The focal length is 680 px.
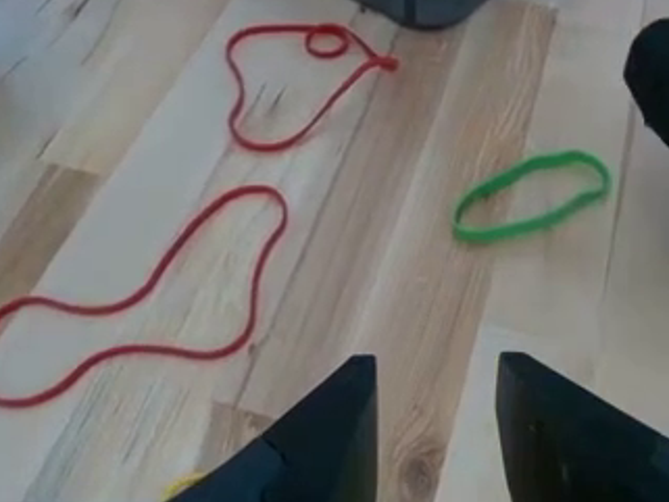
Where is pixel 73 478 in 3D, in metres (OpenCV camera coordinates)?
(-0.088, 0.077, 0.232)

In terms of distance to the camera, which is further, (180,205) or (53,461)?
(180,205)

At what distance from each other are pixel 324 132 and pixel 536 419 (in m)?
0.249

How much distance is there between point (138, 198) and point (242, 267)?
0.203 ft

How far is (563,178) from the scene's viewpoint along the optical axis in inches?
11.49

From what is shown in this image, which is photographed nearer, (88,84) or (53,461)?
(53,461)

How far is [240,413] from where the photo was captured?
24.1cm

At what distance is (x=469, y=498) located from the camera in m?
0.217

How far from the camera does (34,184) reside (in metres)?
0.312

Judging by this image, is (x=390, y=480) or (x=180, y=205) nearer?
(x=390, y=480)

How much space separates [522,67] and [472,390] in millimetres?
176

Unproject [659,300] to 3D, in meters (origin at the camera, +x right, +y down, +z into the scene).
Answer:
(0.126, 0.019, 0.253)

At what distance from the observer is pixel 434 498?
218mm

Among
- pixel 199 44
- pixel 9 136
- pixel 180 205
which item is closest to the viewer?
pixel 180 205

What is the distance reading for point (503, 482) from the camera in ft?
0.720

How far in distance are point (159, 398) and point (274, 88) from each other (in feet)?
0.541

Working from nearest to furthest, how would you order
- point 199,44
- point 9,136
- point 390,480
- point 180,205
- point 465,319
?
1. point 390,480
2. point 465,319
3. point 180,205
4. point 9,136
5. point 199,44

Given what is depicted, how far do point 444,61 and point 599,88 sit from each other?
7.7cm

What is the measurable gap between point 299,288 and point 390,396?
58mm

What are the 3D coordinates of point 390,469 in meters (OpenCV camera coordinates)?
(0.019, 0.074, 0.225)

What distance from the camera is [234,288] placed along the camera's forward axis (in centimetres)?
27.2

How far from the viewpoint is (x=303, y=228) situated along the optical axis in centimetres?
28.6

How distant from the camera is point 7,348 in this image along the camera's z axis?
0.264m
